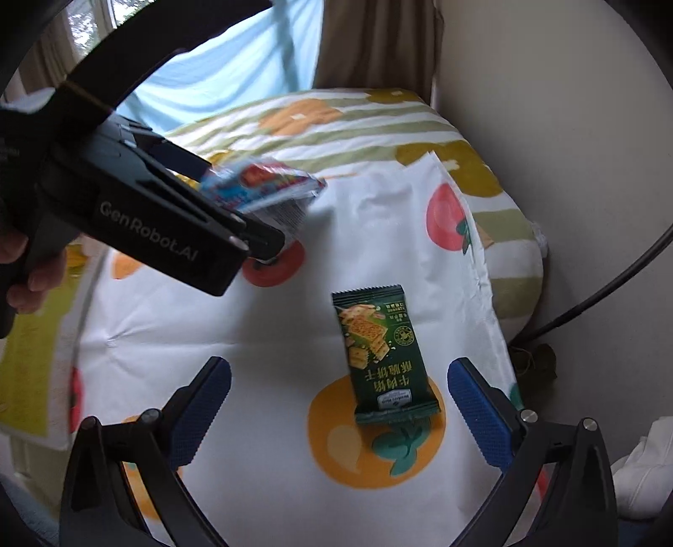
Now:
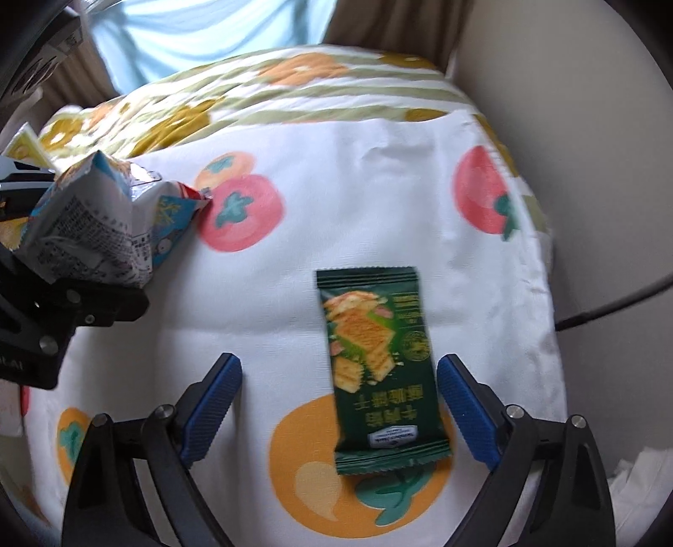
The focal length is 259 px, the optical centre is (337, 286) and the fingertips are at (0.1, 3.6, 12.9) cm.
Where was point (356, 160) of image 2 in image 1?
[353, 210]
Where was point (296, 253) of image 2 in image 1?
[317, 283]
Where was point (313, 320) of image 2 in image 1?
[332, 325]
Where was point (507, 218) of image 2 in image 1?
[465, 237]
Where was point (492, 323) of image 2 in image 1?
[459, 314]
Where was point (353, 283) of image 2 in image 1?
[357, 300]
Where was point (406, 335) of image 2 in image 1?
[397, 329]
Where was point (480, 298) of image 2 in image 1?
[450, 299]
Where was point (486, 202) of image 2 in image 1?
[451, 227]
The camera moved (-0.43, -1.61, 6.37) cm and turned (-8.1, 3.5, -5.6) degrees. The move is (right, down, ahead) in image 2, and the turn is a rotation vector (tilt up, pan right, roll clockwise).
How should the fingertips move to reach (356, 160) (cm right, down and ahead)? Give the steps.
Same point in image 1: (353, 210)
Lens distortion: too large to triangulate
Depth ≈ 17.9 cm
Right of the camera ≈ 1.5 cm
Down from the camera ≈ -9.5 cm
From the fingertips = (right, down, depth) − fingertips = (1.5, -9.5, 17.9) − (0.1, 3.6, 12.9) = (1.4, -13.1, 5.0) cm
If I closed now, would that point be between the fingertips? no
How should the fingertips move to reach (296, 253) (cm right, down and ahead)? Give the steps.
Same point in image 1: (317, 283)
Lens distortion: small
With the camera's turn undone = (317, 283) rotated by (8.1, -3.5, 5.6) degrees = (303, 243)
Disparity in y = 243 − 253 = -10 px
Pixels from centre = 243 − 286 = -43 px
Depth = (focal length × move down − pixels from centre × move ahead) ÷ disparity = (259 × (-1.61) − (-43) × 6.37) ÷ (-10) = (-416.99 − (-273.91)) ÷ (-10) = -143.08 ÷ (-10) = 14.3 cm
Right of the camera = (x − centre x) × depth ÷ focal length = (296 − 337) × 14.3 ÷ 259 = -2.3 cm
Down from the camera = (y − centre y) × depth ÷ focal length = (253 − 286) × 14.3 ÷ 259 = -1.8 cm
From the fingertips = (right, down, depth) − fingertips = (-2.3, -1.8, 14.3) − (0.1, 3.6, 12.9) = (-2.4, -5.4, 1.4) cm
If I closed now, would that point be between the fingertips? no
